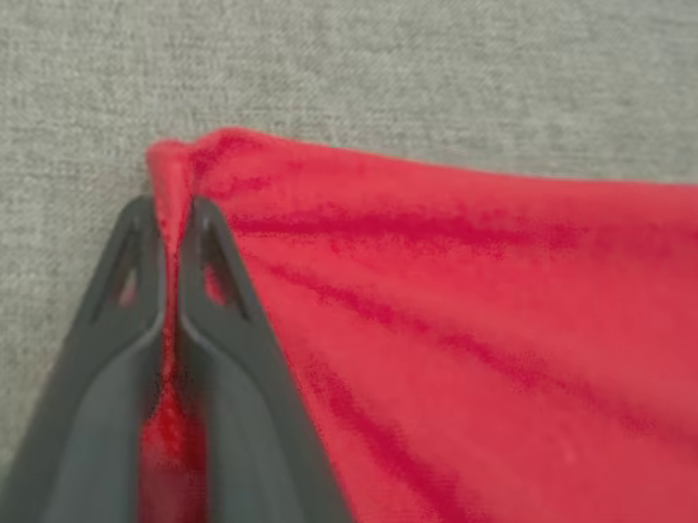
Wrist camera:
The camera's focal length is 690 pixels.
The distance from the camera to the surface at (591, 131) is 137 mm.
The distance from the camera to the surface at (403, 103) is 124 mm.
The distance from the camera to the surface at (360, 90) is 121 mm.
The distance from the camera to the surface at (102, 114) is 101 mm.
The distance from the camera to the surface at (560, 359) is 109 mm.
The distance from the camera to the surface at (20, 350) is 84 mm.
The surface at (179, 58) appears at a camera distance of 110 mm.
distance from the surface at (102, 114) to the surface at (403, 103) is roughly 52 mm
